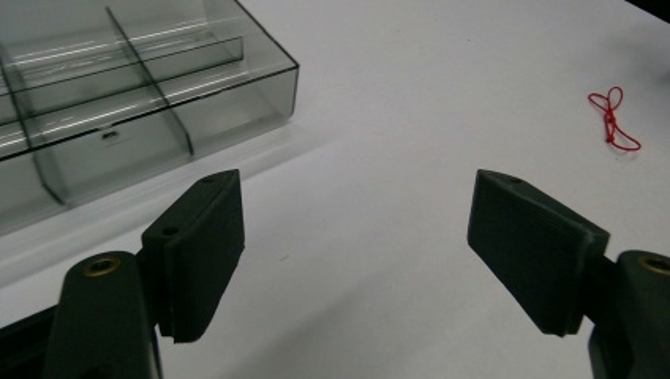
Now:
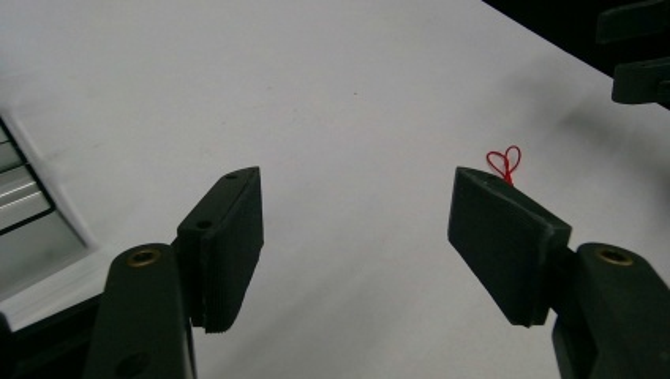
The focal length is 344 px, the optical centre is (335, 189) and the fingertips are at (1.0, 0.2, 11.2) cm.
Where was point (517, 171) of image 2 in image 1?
[619, 109]
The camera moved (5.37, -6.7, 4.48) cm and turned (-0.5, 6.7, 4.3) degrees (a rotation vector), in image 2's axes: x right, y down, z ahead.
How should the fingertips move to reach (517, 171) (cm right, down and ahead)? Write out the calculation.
Match in image 1: (619, 109)
Lens distortion: small
Corrected for the turn = (619, 109) rotated by (0.5, -6.7, -4.3) degrees = (551, 94)
Parallax in y = 94 - 171 = -77 px
Pixels from centre = 94 - 189 = -95 px
Depth = (focal length * move down - pixels from centre * move ahead) / parallax = (344 * (-6.7) - (-95) * 4.48) / (-77) = (-2304.8 - (-425.6)) / (-77) = -1879.2 / (-77) = 24.4 cm
Right of the camera = (x - centre x) * depth / focal length = (517 - 335) * 24.4 / 344 = 12.9 cm
Down from the camera = (y - centre y) * depth / focal length = (171 - 189) * 24.4 / 344 = -1.3 cm
Offset = (right, down, depth) - fingertips = (12.9, -1.3, 24.4) - (1.0, 0.2, 11.2) = (11.9, -1.5, 13.2) cm
Would closing now pinch that exact spot? no
